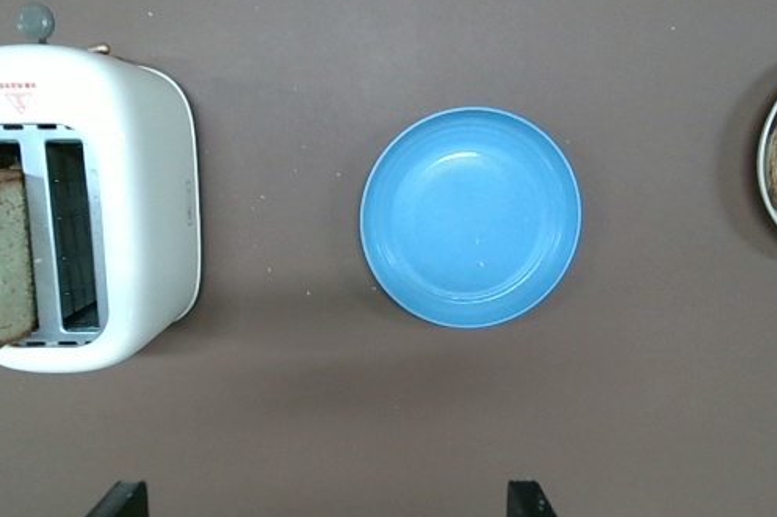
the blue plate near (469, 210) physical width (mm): 197
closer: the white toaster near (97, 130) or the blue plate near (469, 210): white toaster
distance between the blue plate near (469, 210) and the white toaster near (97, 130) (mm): 316
